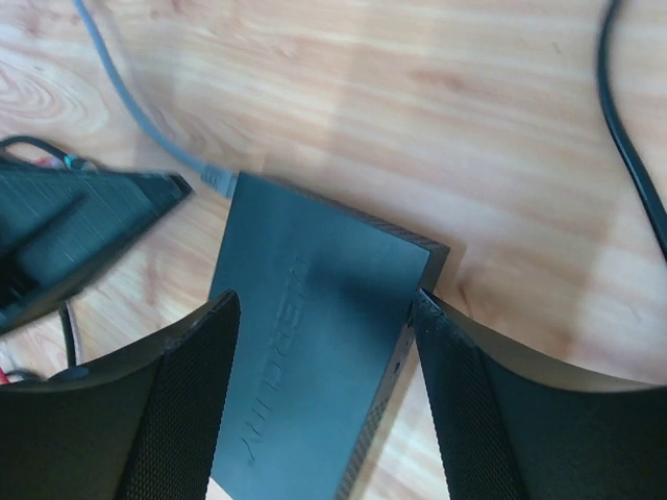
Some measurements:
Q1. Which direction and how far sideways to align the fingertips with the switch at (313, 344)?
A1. Left: 0.6 cm

